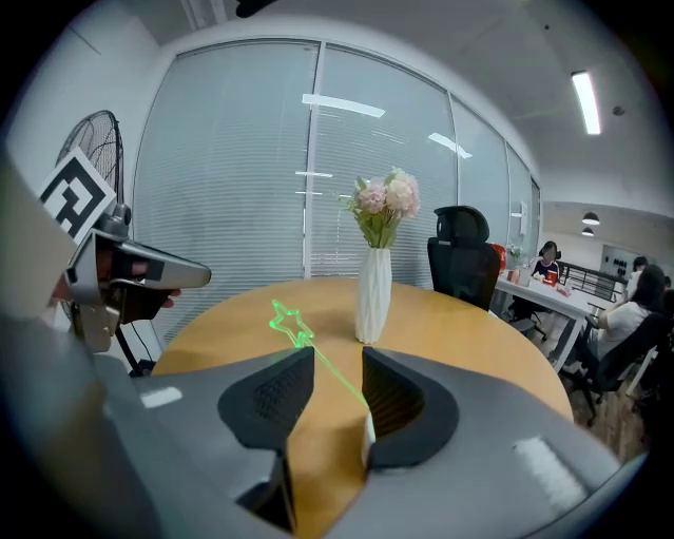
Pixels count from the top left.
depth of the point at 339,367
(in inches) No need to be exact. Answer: 11
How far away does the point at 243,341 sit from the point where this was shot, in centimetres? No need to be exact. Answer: 31
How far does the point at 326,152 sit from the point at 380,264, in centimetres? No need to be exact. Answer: 78
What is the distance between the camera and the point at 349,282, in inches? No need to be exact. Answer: 33
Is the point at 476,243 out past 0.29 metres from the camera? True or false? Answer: true
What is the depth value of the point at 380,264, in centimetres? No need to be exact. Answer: 29
